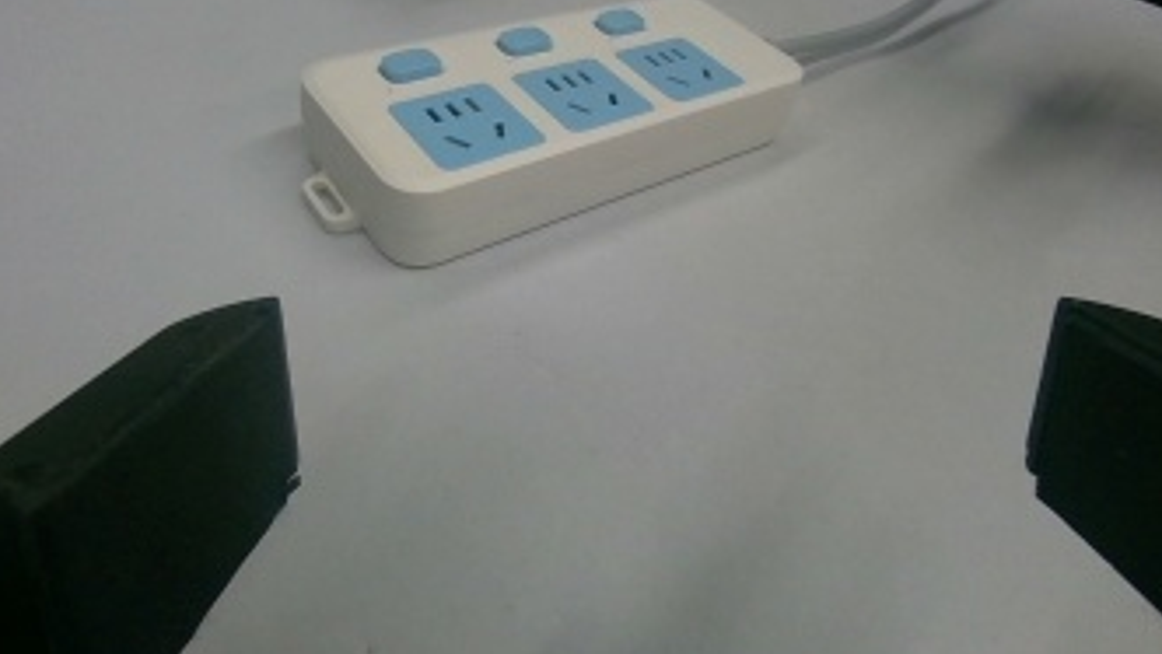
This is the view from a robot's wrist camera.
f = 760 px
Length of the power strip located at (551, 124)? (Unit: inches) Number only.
6.7
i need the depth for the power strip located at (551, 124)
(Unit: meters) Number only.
0.227
